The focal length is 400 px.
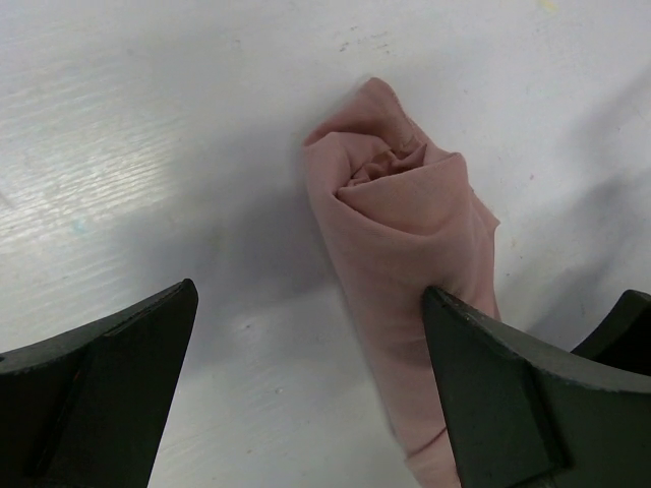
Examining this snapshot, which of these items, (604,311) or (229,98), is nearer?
(229,98)

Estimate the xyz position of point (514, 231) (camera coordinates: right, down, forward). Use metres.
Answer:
(0.115, -0.009, 0.240)

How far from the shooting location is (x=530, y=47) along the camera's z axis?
222mm

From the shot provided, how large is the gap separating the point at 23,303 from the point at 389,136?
0.17 m

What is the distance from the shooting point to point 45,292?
17.0cm

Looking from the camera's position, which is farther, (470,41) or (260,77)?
(470,41)

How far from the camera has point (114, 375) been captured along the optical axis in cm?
9.3

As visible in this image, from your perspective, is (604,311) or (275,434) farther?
(604,311)

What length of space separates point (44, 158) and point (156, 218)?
49 mm

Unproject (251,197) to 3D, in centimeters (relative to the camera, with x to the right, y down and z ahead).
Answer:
(-3.4, -2.3, 18.9)

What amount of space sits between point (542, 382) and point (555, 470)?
0.01 metres

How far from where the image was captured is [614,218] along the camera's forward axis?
0.26m

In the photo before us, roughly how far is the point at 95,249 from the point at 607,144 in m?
0.30

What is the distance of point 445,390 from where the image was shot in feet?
0.40

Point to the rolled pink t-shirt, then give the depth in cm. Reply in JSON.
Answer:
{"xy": [407, 223], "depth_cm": 13.9}

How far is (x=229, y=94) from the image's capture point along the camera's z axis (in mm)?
179

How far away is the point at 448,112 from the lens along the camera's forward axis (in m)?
0.21

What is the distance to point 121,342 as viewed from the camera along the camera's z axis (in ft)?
0.32
